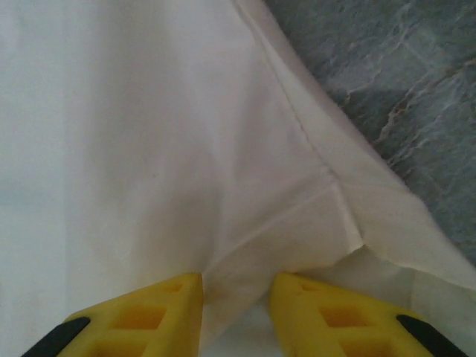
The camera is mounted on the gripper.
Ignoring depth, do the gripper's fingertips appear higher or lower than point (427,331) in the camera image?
The gripper's fingertips are higher in the camera image.

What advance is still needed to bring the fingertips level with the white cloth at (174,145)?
2.1 centimetres more.

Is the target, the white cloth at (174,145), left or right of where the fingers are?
It's left for the white cloth at (174,145).

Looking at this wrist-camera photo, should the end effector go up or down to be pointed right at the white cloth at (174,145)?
Move the hand up.

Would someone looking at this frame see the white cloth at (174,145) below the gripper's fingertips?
No.

